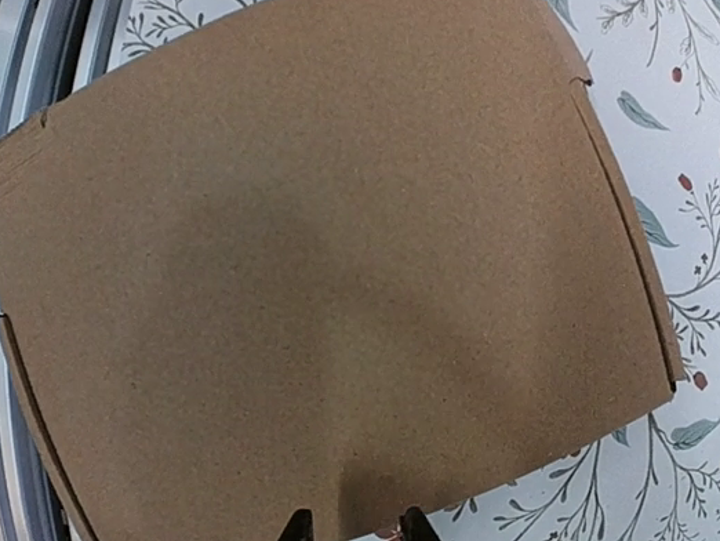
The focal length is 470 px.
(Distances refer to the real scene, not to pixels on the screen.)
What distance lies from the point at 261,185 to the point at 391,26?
0.052 metres

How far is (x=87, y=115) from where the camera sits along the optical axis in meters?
0.109

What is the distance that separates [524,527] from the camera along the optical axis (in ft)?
0.521

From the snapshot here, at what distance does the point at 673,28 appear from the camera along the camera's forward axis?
164 millimetres

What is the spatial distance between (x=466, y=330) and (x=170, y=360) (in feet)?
0.238

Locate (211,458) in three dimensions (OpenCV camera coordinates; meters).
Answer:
(-0.037, 0.047, 0.109)

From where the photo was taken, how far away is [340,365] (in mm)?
108

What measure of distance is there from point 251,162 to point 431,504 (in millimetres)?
95

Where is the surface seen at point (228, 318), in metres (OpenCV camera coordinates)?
(-0.031, 0.011, 0.109)

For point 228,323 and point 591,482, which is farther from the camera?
point 591,482

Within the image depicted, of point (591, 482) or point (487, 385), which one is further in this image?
point (591, 482)

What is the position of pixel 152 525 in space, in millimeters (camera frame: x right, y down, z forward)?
(-57, 70, 108)

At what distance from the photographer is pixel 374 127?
109 mm

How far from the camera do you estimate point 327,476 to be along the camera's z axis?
108mm

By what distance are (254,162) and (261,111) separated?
13mm

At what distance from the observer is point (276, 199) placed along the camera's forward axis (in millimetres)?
109

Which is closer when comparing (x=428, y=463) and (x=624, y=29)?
(x=428, y=463)

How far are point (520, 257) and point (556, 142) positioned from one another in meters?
0.031

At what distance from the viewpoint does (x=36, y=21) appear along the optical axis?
163 millimetres

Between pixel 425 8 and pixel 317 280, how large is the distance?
7.6cm

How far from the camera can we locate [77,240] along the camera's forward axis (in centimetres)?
10.9
